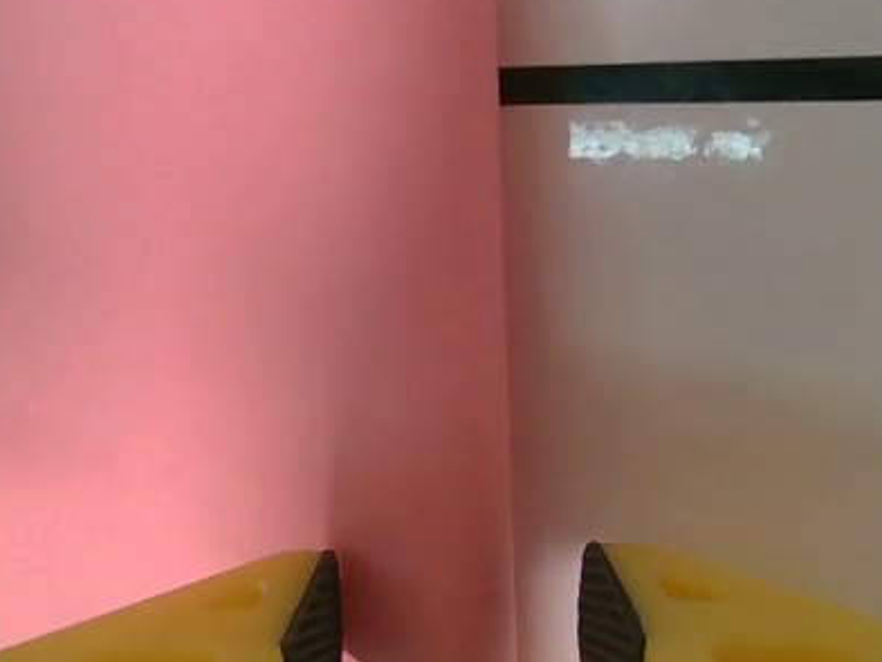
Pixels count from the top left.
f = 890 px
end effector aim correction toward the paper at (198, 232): 3.1 centimetres left, 2.9 centimetres up
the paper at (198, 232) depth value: 10.4 centimetres
